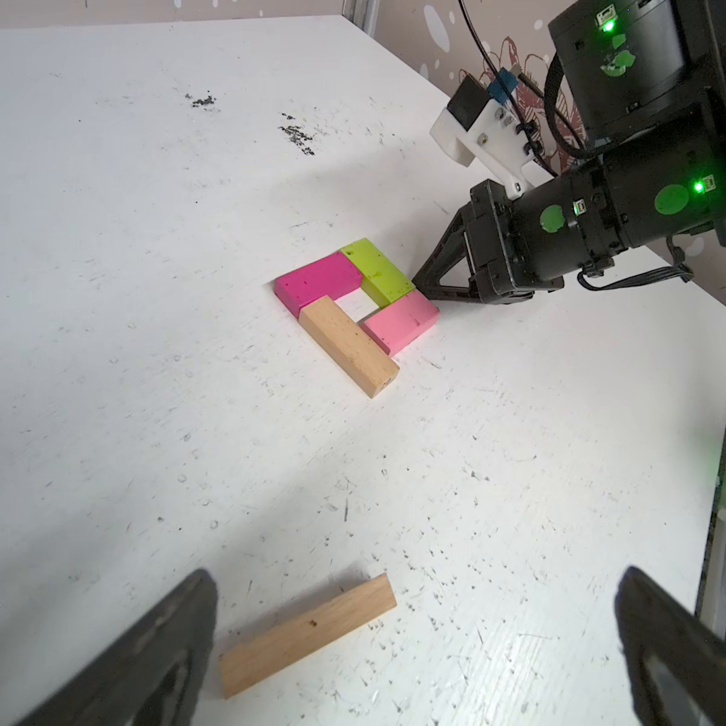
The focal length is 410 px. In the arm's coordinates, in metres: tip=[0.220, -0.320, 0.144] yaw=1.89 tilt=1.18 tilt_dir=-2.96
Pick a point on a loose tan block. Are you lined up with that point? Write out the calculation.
Loose tan block: at (307, 634)
Where the gripper would land, going straight down: (334, 643)
Gap right in the image ≈ -0.012 m
Gap up in the image ≈ 0.002 m
Image right, in the arm's axes = (cos(yaw), sin(yaw)) = (cos(1.89), sin(1.89)) = (-0.314, 0.949)
Image up, in the arm's axes = (-sin(yaw), cos(yaw)) = (-0.949, -0.314)
Move = gap right × image right + gap up × image up = -0.012 × (-0.314, 0.949) + 0.002 × (-0.949, -0.314) = (0.002, -0.012) m
Target = tip + move = (0.220, -0.320) + (0.002, -0.012) = (0.222, -0.332) m
Length of the move = √(0.002² + (-0.012)²) = 0.012 m
Lined up (within 0.02 m)? 0.012 < 0.02, so yes
